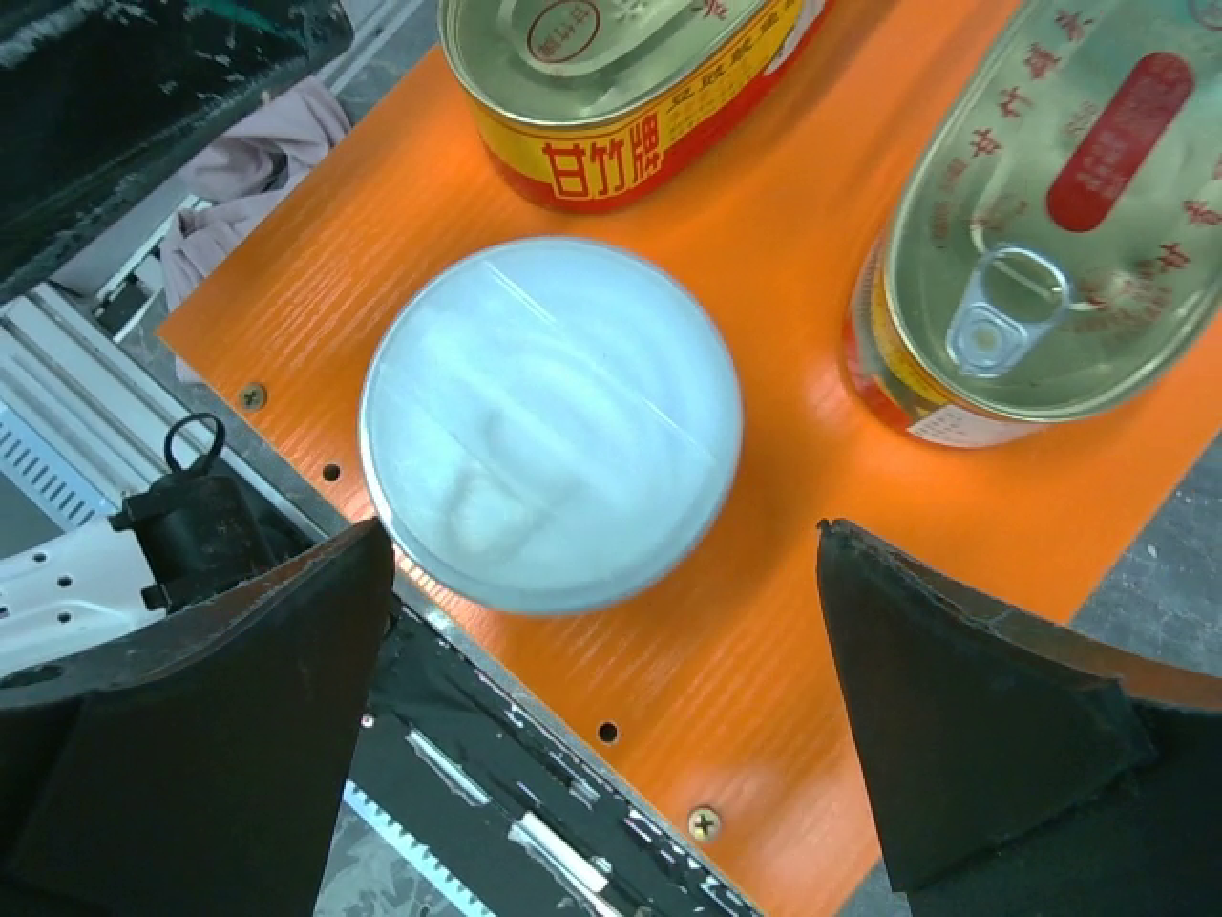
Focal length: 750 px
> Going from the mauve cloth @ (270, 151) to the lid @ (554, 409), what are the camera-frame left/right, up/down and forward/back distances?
Right by 255 mm, then down by 231 mm, then back by 445 mm
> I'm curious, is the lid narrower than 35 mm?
Nope
